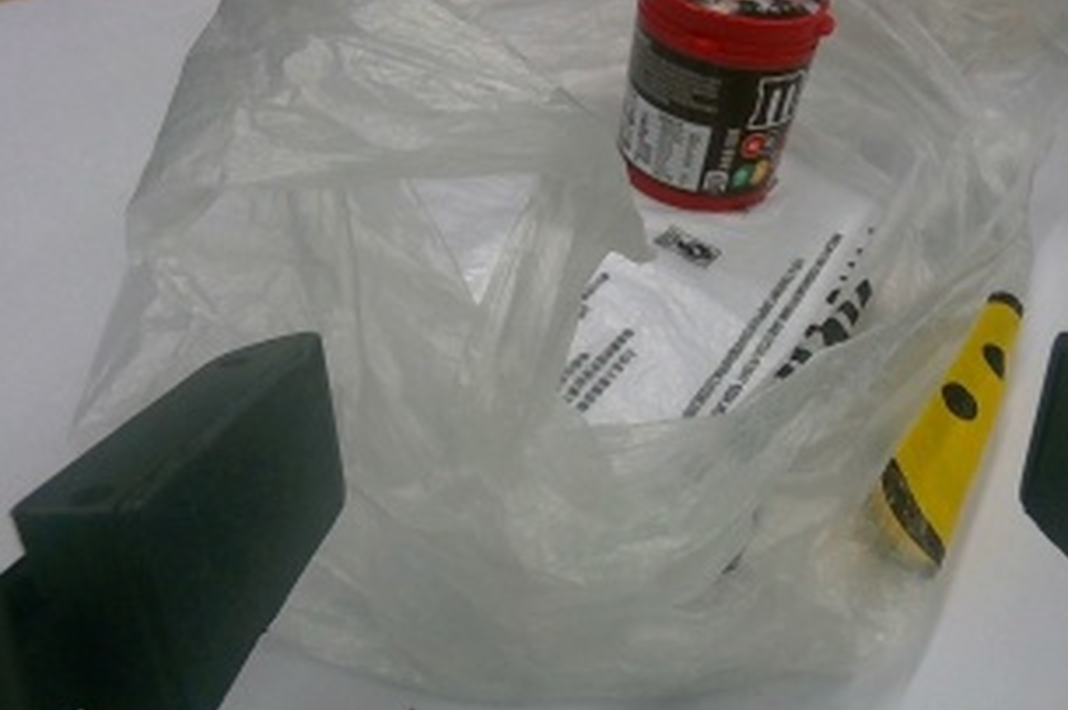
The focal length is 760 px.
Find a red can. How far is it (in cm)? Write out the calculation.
Location: (723, 82)
Edges: (626, 74), (800, 96)
Size in the image = sqrt((800 - 626)^2 + (96 - 74)^2) = 175 px
True size: about 6.2 cm
Distance = focal length * true size / size in the image = 760 * 6.2 / 175 = 26.9 cm
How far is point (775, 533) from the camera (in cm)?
16.8
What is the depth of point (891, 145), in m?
0.323
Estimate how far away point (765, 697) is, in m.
0.167
